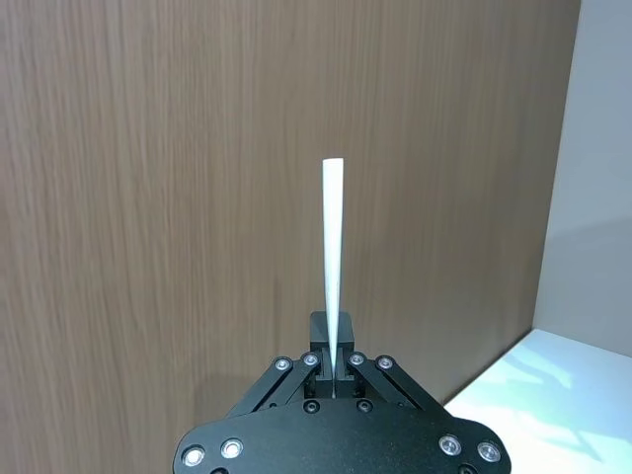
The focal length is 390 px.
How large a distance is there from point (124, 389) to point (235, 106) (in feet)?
0.595

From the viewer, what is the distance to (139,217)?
21.2 centimetres

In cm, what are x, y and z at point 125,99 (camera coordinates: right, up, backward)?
(-9.6, 7.1, -19.7)

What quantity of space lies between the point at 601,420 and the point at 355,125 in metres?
0.543

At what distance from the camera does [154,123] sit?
0.208 meters

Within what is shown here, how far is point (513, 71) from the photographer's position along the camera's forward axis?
0.524 metres

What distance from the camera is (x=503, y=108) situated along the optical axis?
51.9cm

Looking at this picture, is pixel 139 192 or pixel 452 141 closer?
pixel 139 192

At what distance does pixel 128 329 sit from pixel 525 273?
0.697 m

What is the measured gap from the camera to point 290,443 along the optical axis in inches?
3.83

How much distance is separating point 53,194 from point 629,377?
0.839 meters

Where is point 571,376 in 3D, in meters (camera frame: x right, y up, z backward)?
(0.425, -0.228, -0.637)

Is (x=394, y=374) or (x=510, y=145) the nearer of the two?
(x=394, y=374)

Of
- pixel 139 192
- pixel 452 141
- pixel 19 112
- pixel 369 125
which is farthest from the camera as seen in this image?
pixel 452 141

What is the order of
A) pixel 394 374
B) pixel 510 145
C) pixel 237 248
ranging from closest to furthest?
pixel 394 374
pixel 237 248
pixel 510 145

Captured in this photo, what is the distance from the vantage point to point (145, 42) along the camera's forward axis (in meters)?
0.198

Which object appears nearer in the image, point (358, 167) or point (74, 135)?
point (74, 135)

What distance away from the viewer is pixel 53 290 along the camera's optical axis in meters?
0.190

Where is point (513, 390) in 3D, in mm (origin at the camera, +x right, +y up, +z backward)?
(302, -232, -588)

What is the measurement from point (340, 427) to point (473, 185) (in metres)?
0.457

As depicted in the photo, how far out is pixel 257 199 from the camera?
0.867 ft

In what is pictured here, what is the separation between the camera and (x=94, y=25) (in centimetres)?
18.1

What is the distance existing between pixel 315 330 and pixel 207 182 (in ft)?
0.413
